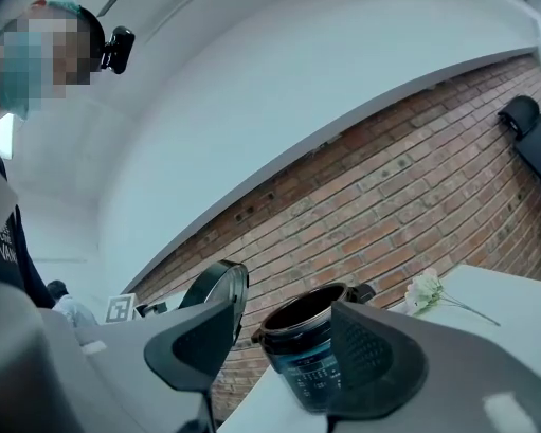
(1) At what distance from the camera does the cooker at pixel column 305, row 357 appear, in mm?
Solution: 190 millimeters
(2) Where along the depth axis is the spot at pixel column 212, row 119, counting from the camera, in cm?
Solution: 77.1 centimeters
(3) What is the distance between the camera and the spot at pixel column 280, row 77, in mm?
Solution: 620 millimeters
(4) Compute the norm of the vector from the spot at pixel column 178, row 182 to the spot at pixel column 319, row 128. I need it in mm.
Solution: 747 millimeters
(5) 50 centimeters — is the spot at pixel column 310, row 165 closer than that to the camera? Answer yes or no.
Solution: no
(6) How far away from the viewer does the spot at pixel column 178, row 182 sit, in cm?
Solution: 81.5 centimeters
